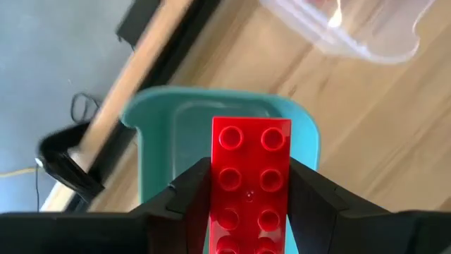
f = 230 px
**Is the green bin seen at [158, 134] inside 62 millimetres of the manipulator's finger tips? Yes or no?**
No.

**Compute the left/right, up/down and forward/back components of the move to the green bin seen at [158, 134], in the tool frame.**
80 millimetres left; 29 millimetres down; 120 millimetres forward.

